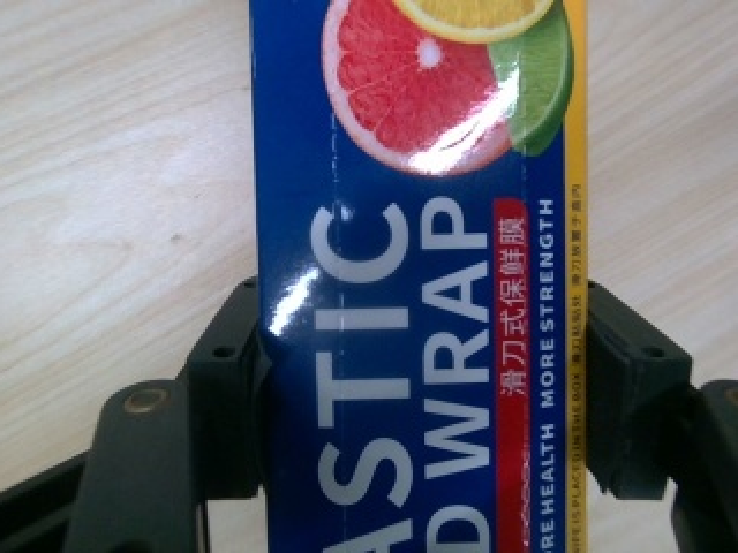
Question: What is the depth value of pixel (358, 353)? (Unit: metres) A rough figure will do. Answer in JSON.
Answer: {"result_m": 0.08}

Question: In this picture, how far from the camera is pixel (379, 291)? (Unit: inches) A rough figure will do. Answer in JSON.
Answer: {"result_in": 3}

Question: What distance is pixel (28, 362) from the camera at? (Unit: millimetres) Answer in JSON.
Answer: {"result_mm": 148}

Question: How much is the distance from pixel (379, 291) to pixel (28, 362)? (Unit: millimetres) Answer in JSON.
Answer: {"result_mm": 125}

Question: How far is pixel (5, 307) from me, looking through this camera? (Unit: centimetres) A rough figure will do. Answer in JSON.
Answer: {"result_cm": 14}

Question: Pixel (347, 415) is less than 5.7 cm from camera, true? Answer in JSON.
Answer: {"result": false}

